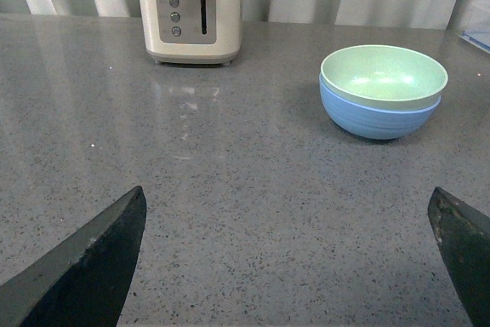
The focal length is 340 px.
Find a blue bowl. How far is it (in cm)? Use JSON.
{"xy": [361, 120], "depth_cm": 35.6}
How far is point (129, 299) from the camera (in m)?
0.223
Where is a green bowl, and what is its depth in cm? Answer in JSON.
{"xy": [378, 76], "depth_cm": 44.4}
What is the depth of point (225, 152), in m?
0.359
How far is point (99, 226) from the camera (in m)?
0.079
